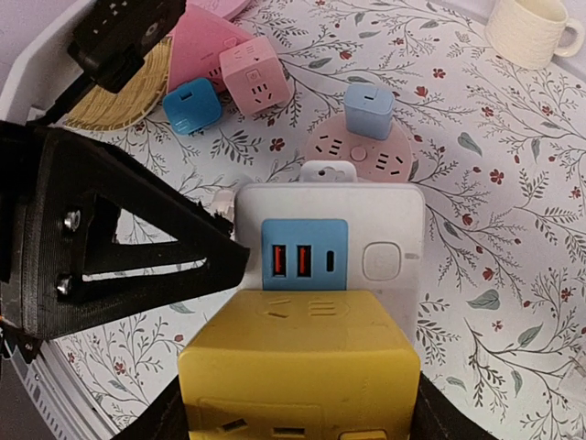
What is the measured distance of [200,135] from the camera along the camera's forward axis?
1.171 ft

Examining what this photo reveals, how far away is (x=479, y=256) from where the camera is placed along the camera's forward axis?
0.256 metres

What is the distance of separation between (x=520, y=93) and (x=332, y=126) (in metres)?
0.246

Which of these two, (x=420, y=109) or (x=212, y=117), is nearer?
(x=420, y=109)

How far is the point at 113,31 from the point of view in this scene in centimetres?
8.8

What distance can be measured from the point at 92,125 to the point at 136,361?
12.65 inches

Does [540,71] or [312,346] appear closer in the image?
[312,346]

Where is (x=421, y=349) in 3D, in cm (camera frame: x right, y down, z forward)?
(11.2, 11.6, 24.4)

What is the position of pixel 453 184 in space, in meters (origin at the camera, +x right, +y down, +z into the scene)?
(0.156, -0.033, 0.279)

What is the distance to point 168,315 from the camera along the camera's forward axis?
30.0 cm

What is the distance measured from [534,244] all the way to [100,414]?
1.713 feet

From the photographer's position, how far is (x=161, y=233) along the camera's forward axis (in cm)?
32.9

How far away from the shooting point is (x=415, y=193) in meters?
0.119

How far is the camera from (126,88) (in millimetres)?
407

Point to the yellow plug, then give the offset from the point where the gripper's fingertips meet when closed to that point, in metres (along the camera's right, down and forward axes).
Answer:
(298, 358), offset (-0.001, -0.021, -0.028)

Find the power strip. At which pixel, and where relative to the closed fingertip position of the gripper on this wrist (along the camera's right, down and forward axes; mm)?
[394,211], offset (38, -55, 26)

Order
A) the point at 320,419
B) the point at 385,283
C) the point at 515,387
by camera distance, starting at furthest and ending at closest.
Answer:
the point at 515,387 → the point at 385,283 → the point at 320,419

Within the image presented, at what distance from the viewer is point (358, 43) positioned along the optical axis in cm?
35.3

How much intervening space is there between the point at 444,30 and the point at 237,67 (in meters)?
0.283
